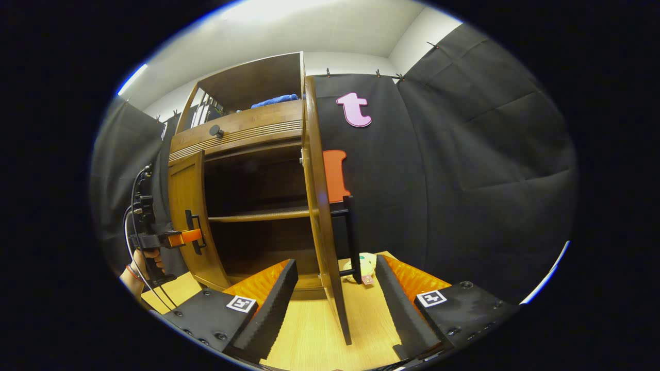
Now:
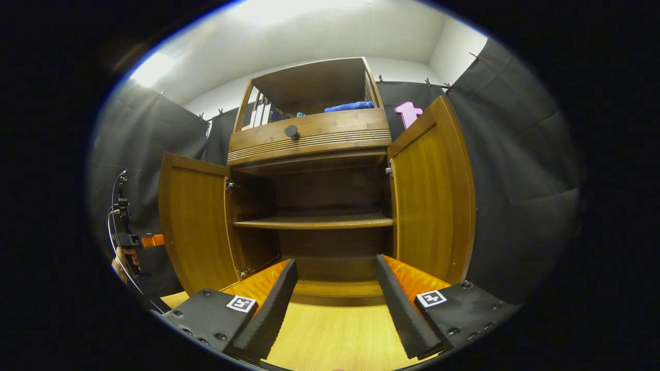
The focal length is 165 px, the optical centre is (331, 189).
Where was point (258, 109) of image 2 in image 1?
[198, 110]
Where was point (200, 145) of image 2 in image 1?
[155, 147]
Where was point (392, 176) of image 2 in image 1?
[303, 166]
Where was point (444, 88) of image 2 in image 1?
[395, 79]
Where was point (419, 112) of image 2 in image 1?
[363, 102]
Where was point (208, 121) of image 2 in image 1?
[164, 123]
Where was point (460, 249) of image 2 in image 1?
[325, 241]
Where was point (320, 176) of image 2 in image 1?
[258, 171]
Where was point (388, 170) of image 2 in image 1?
[300, 160]
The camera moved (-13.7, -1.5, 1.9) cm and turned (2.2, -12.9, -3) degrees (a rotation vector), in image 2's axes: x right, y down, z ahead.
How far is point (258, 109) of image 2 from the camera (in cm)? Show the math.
Match in image 1: (198, 110)
Lens distortion: too large to triangulate
Depth by eye ~ 62.2 cm
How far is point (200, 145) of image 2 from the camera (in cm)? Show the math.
Match in image 1: (155, 147)
Lens distortion: too large to triangulate
Depth by eye ~ 91.7 cm
